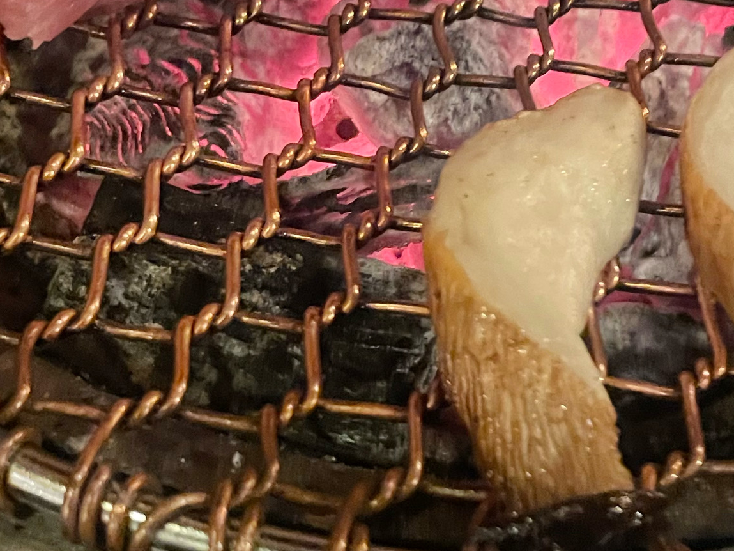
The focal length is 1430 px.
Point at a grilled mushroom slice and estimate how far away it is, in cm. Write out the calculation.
Position in the image: (533, 289)
Opposite edges: (522, 511), (545, 109)
Size in pixels = √((545 - 522)² + (511 - 109)²) = 403 px
True size ≈ 5.7 cm
Distance from the camera = focal length · true size / size in pixels = 1430 · 5.7 / 403 = 20.2 cm
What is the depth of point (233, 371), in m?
0.235
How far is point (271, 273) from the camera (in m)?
0.242
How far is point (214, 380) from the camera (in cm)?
23.4
